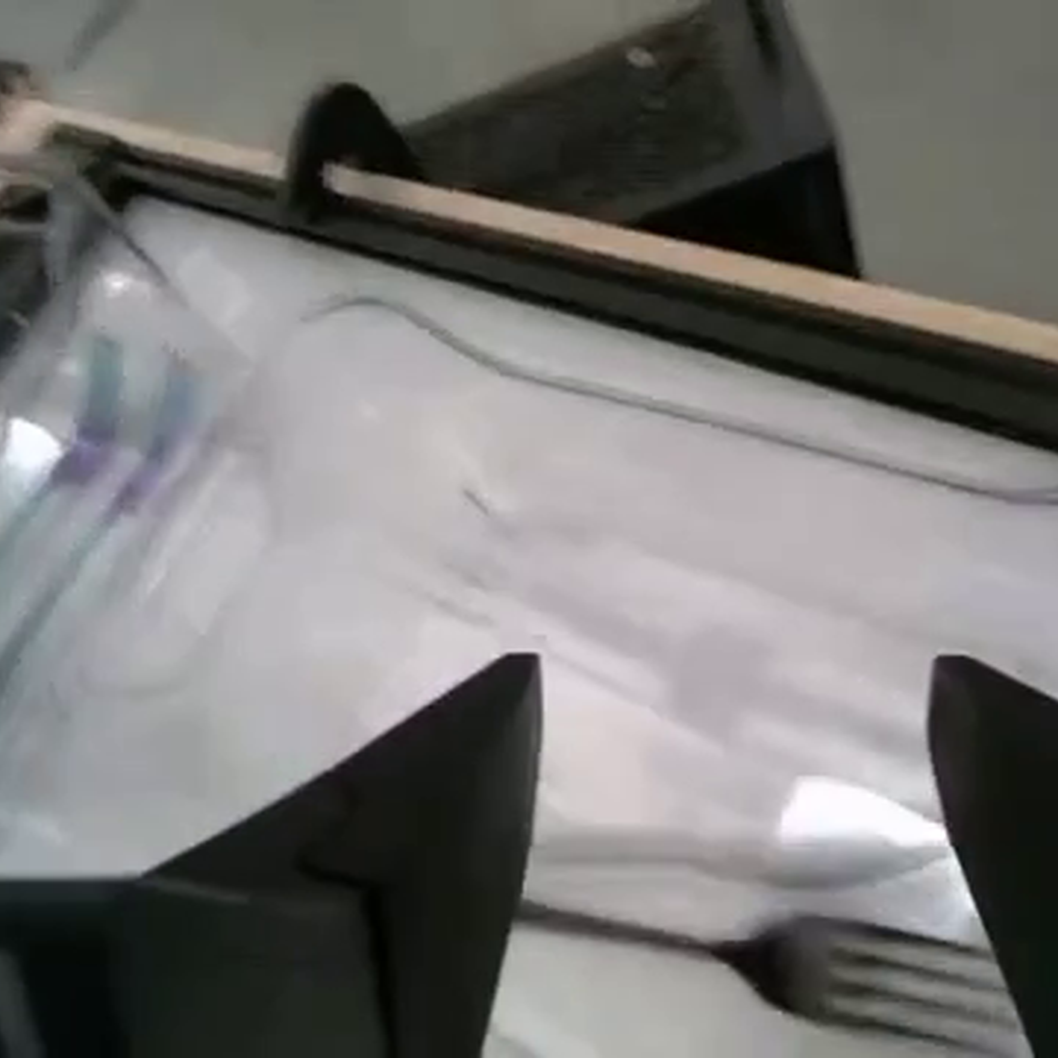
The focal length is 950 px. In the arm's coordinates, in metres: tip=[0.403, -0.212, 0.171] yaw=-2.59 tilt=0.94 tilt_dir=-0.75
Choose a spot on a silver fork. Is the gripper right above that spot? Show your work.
Silver fork: pixel (853, 974)
Where the gripper would land: (919, 919)
Gap right in the picture ≈ -0.018 m
Gap up in the picture ≈ -0.012 m
Picture right, in the arm's axes = (cos(yaw), sin(yaw)) = (cos(-2.59), sin(-2.59)) = (-0.852, -0.524)
Picture up, in the arm's axes = (-sin(yaw), cos(yaw)) = (0.524, -0.852)
Move = gap right · picture right + gap up · picture up = -0.018 · (-0.852, -0.524) + (-0.012) · (0.524, -0.852) = (0.009, 0.020) m
New position = tip + move = (0.403, -0.212) + (0.009, 0.020) = (0.412, -0.192) m
Length of the move = √(0.009² + 0.020²) = 0.022 m
Lined up (within 0.02 m)? 0.022 ≥ 0.02, so no
